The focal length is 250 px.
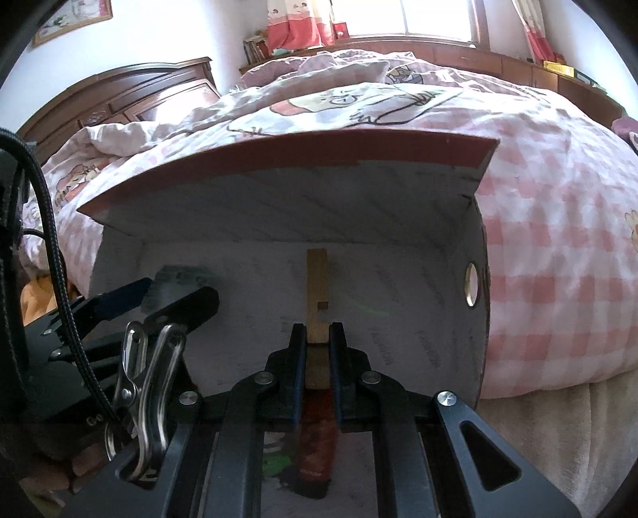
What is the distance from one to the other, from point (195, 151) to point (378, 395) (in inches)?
13.12

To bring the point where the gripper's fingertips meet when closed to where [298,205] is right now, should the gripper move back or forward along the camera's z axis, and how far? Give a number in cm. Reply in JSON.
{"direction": "back", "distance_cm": 1.9}

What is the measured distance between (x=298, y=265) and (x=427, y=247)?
0.08 metres

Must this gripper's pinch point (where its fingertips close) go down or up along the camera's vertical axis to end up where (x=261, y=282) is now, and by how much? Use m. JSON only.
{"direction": "up", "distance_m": 0.027}

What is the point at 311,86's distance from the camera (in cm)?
30.9

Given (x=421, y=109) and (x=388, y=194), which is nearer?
(x=388, y=194)

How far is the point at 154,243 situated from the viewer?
203 millimetres

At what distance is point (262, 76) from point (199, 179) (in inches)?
42.15

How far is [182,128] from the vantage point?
384 mm

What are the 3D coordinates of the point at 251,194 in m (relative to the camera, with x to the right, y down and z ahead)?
(-0.030, -0.033, 0.104)

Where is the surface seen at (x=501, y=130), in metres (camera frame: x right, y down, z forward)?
(0.151, -0.114, 0.137)

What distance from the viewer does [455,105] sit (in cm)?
16.8

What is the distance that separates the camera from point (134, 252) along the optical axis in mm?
198

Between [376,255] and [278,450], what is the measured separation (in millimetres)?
126

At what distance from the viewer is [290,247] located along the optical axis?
157 millimetres

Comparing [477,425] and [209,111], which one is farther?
[209,111]

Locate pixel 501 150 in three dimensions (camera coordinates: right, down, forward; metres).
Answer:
(0.138, -0.088, 0.131)

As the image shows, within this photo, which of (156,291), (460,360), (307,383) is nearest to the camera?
(460,360)

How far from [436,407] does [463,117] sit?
22.1 centimetres

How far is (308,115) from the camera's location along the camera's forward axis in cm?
23.4

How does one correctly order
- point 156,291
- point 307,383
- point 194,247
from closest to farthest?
point 307,383
point 156,291
point 194,247

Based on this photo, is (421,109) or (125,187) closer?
(125,187)

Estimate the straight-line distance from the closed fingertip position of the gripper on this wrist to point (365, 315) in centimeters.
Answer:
2.6

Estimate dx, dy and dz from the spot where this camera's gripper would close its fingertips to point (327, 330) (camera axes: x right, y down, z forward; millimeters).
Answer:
(3, -5, -7)

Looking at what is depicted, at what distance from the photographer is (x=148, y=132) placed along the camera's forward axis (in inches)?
16.75

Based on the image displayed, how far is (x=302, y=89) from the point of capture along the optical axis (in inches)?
12.31

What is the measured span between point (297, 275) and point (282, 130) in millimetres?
163
